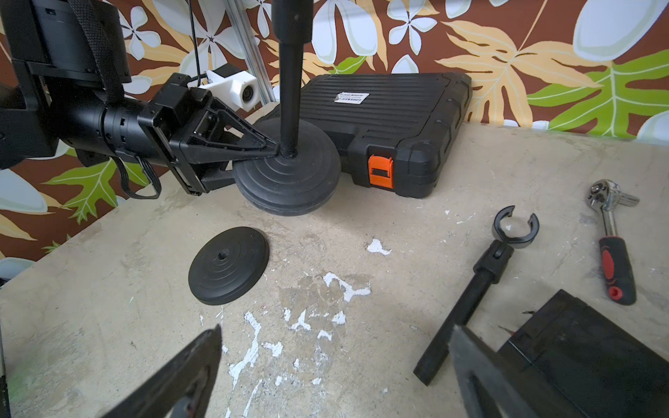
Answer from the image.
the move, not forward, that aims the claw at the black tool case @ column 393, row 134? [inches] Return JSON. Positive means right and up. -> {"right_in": 3.4, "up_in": 1.0}
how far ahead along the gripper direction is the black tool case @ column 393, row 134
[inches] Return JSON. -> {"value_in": 11.3}
